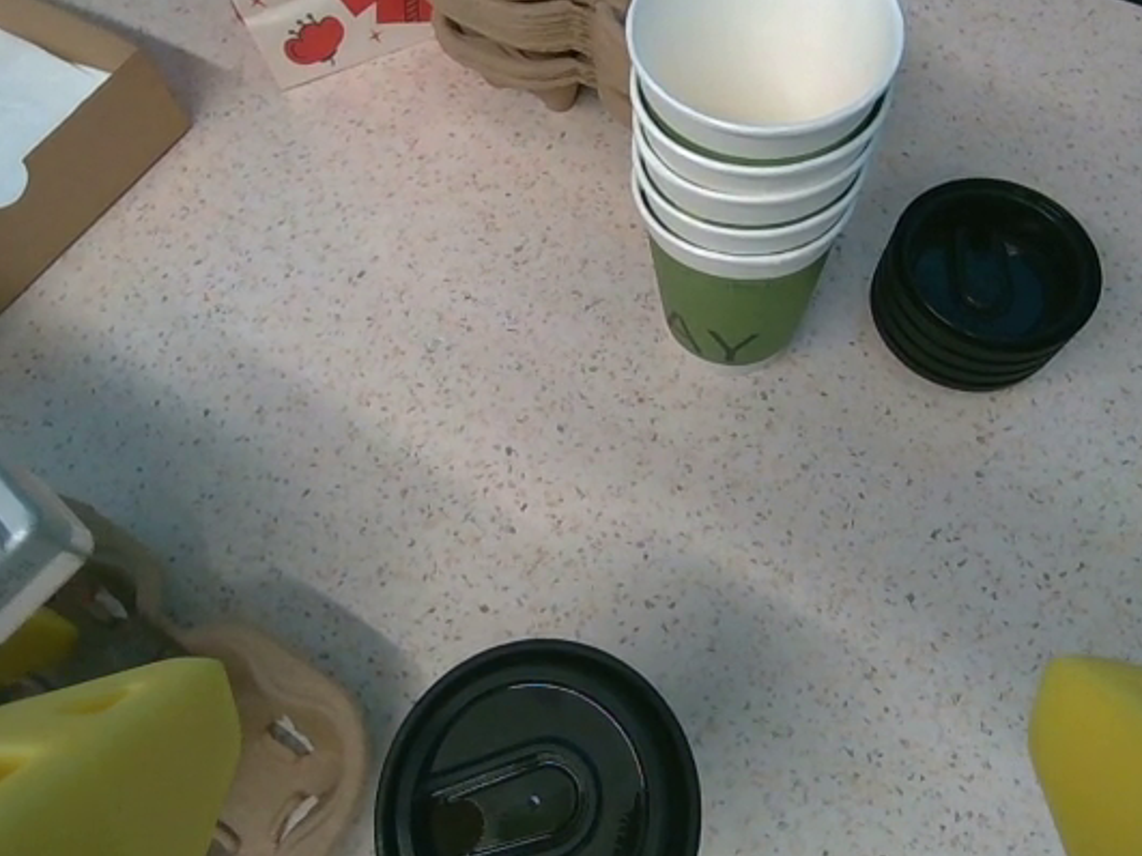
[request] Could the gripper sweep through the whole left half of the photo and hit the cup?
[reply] No
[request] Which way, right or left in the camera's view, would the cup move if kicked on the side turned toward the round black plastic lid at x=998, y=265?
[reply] Left
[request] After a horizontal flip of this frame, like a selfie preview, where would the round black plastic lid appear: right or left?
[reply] Left
